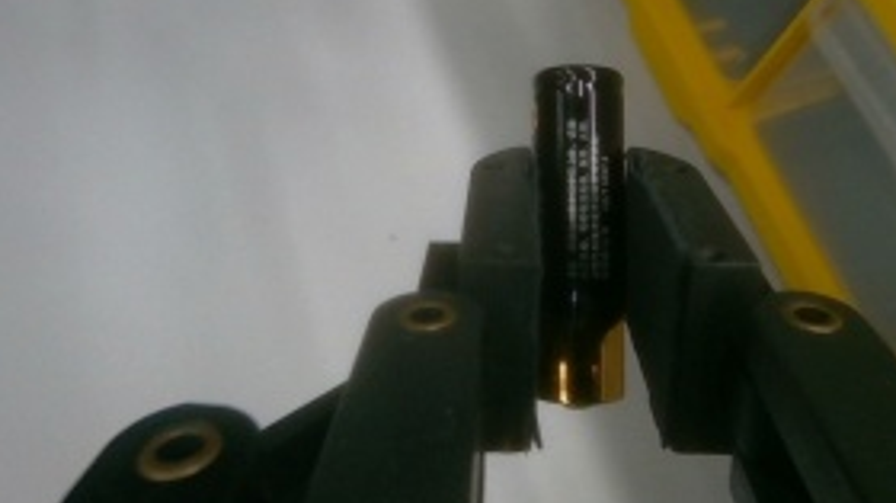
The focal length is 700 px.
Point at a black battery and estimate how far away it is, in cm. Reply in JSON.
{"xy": [574, 213], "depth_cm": 8.9}
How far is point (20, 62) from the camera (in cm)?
26.7
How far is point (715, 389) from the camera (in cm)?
7.7
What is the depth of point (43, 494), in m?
0.207
